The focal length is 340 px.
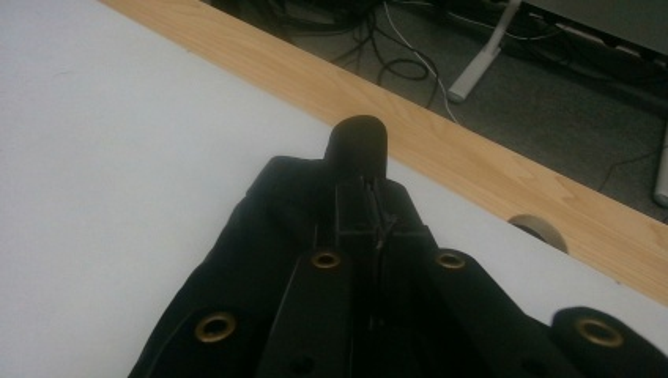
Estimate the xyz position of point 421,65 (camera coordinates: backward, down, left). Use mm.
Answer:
(-1397, -503, -360)

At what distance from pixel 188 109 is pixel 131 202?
0.094 m

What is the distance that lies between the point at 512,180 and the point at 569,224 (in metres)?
0.056

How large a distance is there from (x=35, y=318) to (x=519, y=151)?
4.250 ft

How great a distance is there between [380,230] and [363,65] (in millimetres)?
1385

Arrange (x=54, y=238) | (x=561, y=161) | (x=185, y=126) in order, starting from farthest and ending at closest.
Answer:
(x=561, y=161)
(x=185, y=126)
(x=54, y=238)

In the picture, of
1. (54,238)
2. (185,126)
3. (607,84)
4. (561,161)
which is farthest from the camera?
(607,84)

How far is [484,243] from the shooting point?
0.784 ft

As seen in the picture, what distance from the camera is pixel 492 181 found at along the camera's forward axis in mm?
300

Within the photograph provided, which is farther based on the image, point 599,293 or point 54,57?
point 54,57

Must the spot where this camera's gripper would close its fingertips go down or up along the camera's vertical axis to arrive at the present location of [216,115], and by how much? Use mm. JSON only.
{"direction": "up", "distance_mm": 67}

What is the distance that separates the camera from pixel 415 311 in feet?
0.242

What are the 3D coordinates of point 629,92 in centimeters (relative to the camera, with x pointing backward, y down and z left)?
(-141.6, -40.1, -123.2)

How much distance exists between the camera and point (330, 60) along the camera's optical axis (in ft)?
4.484

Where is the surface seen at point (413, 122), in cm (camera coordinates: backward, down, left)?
(-33.2, -6.4, -7.8)

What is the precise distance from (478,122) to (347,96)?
1048 millimetres

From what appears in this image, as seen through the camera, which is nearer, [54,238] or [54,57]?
[54,238]

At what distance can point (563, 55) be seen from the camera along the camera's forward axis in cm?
151.7

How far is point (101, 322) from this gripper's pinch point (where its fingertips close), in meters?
0.168

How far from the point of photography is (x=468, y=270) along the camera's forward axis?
2.73 inches

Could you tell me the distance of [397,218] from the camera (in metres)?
0.088

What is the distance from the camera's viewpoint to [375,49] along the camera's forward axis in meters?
1.434

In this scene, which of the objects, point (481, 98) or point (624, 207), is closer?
point (624, 207)

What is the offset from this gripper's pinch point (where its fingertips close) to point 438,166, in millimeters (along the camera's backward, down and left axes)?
(-192, -26, -85)

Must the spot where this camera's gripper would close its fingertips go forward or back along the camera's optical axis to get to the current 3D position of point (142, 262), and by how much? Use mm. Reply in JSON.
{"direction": "forward", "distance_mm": 95}

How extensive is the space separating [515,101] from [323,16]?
887 millimetres

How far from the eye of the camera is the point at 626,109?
135.5 centimetres
